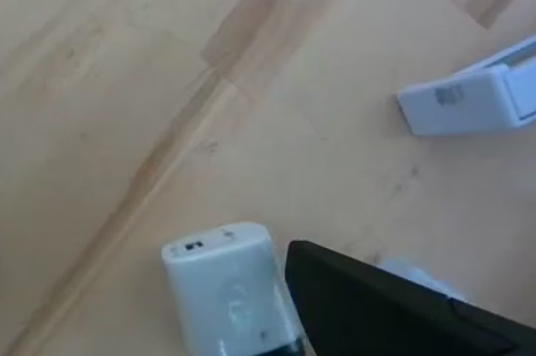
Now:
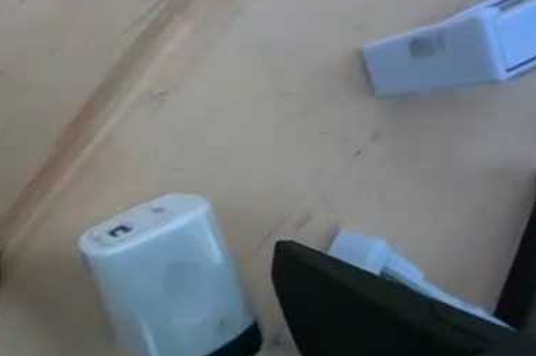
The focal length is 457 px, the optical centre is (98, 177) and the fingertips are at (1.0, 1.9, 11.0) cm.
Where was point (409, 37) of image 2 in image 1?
[433, 87]
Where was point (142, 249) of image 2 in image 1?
[210, 261]
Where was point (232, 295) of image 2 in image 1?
[278, 307]
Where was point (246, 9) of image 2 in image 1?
[285, 68]
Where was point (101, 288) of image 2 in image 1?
[174, 290]
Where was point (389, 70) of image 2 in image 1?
[422, 115]
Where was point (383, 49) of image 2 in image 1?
[414, 97]
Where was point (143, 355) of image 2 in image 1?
[200, 346]
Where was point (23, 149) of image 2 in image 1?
[102, 191]
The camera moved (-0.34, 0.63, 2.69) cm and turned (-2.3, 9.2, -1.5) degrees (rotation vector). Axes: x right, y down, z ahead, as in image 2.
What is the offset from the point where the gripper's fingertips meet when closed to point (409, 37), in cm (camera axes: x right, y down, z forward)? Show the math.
Match in image 1: (433, 87)
Lens distortion: small
Without the rotation = (433, 87) rotated by (2.3, -9.2, 1.5) degrees = (336, 84)
Shift in x = 336 - 409 = -73 px
Pixels from centre = 336 - 98 = 238 px
Depth = (focal length * move right - pixels from centre * move ahead) / shift = (457 * (-0.34) - 238 * 2.69) / (-73) = (-155.38 - 640.22) / (-73) = -795.6 / (-73) = 10.9 cm
Right of the camera = (x - centre x) * depth / focal length = (409 - 98) * 10.9 / 457 = 7.4 cm
Down from the camera = (y - centre y) * depth / focal length = (37 - 177) * 10.9 / 457 = -3.3 cm
Offset = (right, down, depth) - fingertips = (7.4, -3.3, 10.9) - (1.0, 1.9, 11.0) = (6.4, -5.2, -0.1) cm
Would the fingertips close on that exact spot? no
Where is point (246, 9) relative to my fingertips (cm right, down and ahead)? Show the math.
Match in image 1: (285, 68)
Lens distortion: small
Without the rotation = (285, 68) rotated by (2.3, -9.2, 1.5) degrees = (208, 58)
Shift in y = 58 - 9 = 49 px
Pixels from centre = 58 - 177 = -119 px
Depth = (focal length * move down - pixels from centre * move ahead) / shift = (457 * 0.63 - (-119) * 2.69) / 49 = (287.91 - (-320.11)) / 49 = 608.02 / 49 = 12.4 cm
Right of the camera = (x - centre x) * depth / focal length = (246 - 98) * 12.4 / 457 = 4.0 cm
Down from the camera = (y - centre y) * depth / focal length = (9 - 177) * 12.4 / 457 = -4.6 cm
Offset = (right, down, depth) - fingertips = (4.0, -4.6, 12.4) - (1.0, 1.9, 11.0) = (3.0, -6.5, 1.4) cm
Would the fingertips close on that exact spot? no
